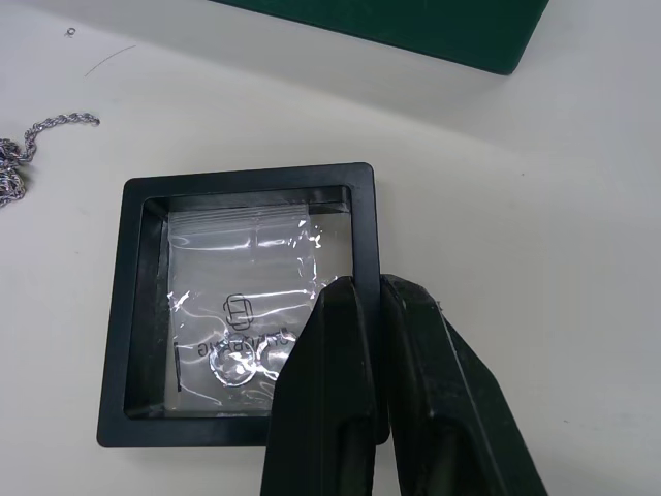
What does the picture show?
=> A black gripper holds the edge of a square frame-like container with a clear plastic bag inside, on a white surface near a chain and a green object.
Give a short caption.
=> Gripper grasping a square container
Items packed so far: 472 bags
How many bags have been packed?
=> 472 bags have been packed so far.
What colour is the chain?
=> Silver
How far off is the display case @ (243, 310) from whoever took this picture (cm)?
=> About 10.4 centimetres.
